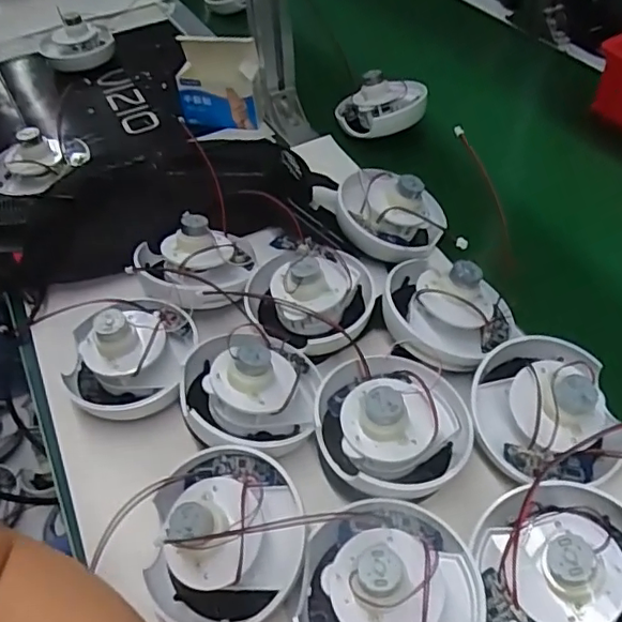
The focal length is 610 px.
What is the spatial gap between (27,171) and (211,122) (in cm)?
21.9

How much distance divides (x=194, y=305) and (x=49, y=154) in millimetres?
259

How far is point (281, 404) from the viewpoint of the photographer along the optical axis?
1.400 feet

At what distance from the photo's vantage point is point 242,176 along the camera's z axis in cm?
58.6

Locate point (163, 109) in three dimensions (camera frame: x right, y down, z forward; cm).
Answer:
(-18.3, -24.9, 74.5)

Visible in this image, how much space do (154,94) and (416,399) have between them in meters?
0.576

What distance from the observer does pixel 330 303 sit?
48.5 cm

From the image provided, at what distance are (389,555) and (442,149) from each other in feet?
1.759

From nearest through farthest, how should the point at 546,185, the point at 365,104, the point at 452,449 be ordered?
the point at 452,449
the point at 365,104
the point at 546,185

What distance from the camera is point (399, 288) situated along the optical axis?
0.512 meters

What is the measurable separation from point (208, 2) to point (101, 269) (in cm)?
56.3

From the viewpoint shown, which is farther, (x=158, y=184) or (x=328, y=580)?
(x=158, y=184)

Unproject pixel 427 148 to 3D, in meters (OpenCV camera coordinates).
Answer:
(0.141, -0.196, 0.728)

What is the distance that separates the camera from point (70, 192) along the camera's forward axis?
574 mm

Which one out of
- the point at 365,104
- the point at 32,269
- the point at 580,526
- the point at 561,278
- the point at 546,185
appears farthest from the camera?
the point at 546,185

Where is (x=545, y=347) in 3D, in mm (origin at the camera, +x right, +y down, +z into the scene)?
(170, 26, 443)

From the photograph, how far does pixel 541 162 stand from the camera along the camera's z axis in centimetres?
85.7

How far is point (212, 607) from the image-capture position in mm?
375

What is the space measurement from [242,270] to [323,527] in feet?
0.756

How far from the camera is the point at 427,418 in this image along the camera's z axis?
419 millimetres

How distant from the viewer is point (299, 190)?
1.955 feet

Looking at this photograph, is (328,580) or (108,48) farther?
(108,48)

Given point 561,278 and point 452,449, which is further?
point 561,278
